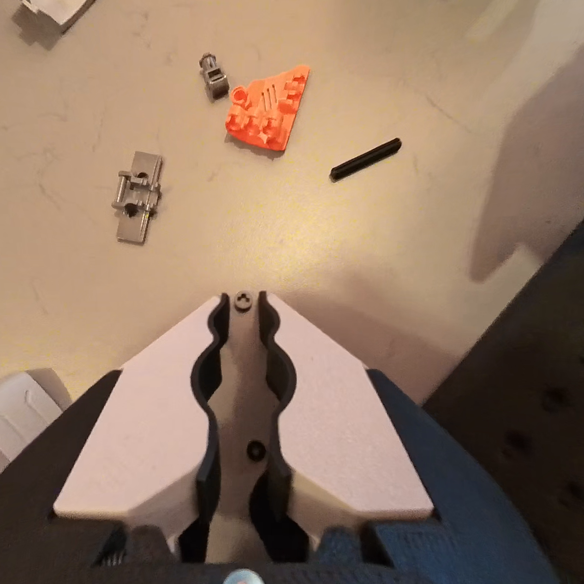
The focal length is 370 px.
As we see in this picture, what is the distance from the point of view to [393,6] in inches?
7.34

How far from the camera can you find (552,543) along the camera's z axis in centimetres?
12.9

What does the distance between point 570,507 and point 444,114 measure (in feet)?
0.520

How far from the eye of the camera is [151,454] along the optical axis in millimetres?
66

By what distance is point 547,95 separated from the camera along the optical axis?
0.186 metres

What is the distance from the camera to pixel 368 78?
7.05 inches

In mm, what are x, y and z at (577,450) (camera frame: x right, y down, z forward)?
(97, 57, 137)

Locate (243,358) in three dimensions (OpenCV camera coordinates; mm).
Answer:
(-22, 29, 149)

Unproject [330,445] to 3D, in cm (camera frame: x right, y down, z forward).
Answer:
(0.7, 3.2, 7.3)

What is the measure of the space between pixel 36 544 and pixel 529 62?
23.7 centimetres

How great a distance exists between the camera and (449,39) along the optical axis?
0.186m

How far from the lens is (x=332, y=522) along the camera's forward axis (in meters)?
0.062

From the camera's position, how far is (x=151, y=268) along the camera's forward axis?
0.152 m

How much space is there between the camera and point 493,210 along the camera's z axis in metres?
0.173
